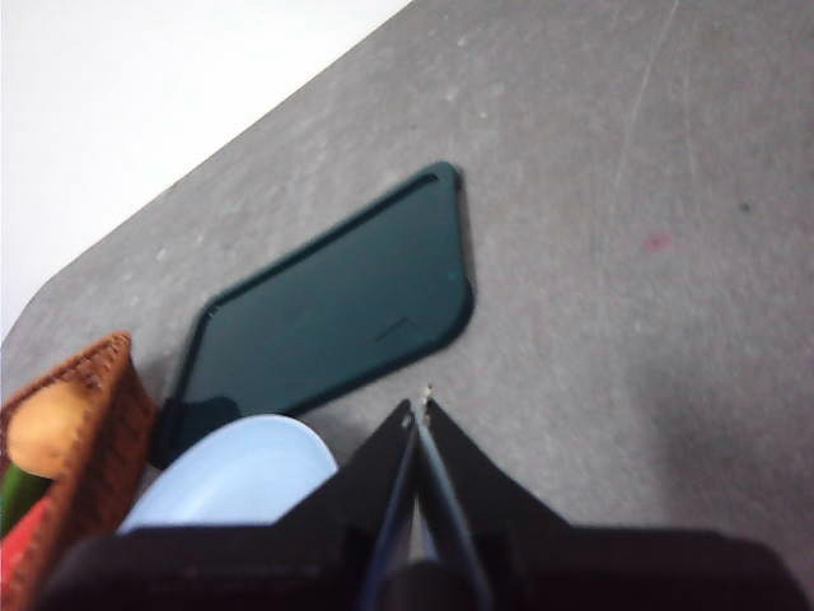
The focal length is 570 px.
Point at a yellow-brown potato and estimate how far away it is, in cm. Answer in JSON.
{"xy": [43, 425], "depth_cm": 40.1}
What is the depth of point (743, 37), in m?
0.30
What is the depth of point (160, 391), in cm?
46.9
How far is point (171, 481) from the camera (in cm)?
33.0
